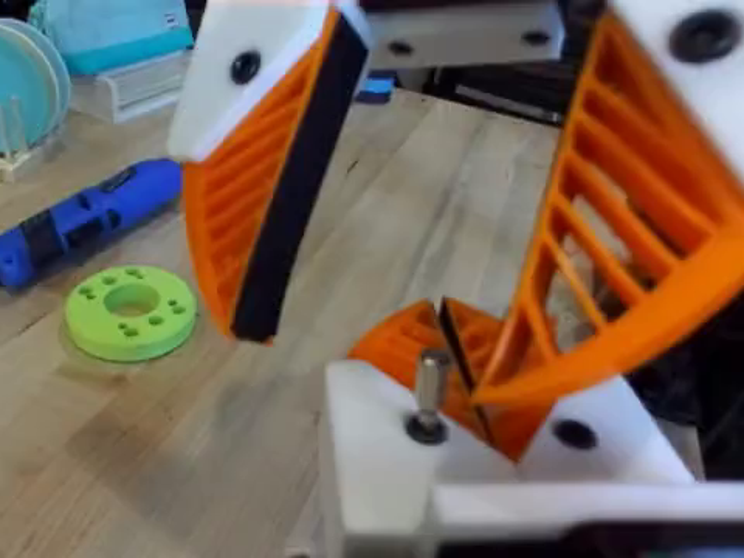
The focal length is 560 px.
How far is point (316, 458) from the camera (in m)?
0.337
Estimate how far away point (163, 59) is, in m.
0.744
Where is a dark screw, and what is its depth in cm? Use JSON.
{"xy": [704, 39], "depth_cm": 10.9}
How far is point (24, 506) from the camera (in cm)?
29.1
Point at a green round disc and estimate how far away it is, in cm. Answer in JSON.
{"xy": [132, 304], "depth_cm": 41.6}
